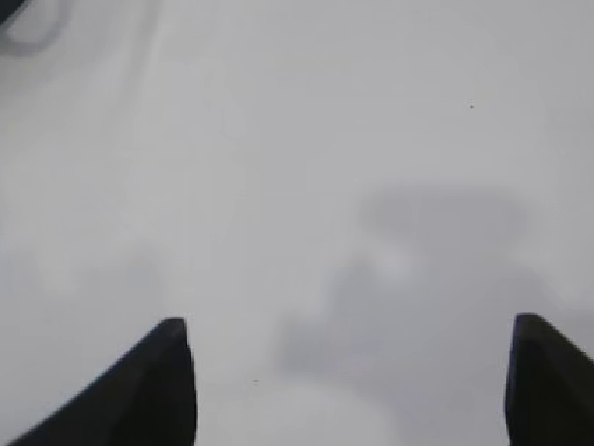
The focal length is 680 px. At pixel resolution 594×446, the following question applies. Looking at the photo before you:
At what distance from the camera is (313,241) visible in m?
0.39

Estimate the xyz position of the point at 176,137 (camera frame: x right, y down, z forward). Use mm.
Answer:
(-76, -54, 444)

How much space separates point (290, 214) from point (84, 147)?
0.14m

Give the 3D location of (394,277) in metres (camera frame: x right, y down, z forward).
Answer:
(0.054, 0.030, 0.378)

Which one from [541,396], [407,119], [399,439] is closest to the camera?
[541,396]

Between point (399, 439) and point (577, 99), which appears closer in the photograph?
point (399, 439)

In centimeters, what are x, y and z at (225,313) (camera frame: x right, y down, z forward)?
(-3.8, 4.9, 37.2)

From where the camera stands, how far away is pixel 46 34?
1.656ft

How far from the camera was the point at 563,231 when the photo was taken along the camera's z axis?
0.39 m

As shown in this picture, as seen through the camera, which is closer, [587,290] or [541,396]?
[541,396]

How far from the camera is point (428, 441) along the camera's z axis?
329mm

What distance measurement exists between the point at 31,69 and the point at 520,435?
454 mm

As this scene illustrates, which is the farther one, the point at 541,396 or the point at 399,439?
the point at 399,439

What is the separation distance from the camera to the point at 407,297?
0.37 metres

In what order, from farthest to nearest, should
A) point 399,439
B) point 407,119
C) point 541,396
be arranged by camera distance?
point 407,119 → point 399,439 → point 541,396

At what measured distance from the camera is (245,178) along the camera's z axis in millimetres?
422

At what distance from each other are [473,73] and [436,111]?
0.147ft

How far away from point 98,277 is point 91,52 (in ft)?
0.60

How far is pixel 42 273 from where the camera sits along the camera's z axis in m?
0.39

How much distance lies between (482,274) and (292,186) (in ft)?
0.41

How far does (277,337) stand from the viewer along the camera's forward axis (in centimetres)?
36.3

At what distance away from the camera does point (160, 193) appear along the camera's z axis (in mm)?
420

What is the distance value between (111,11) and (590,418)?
0.50 meters
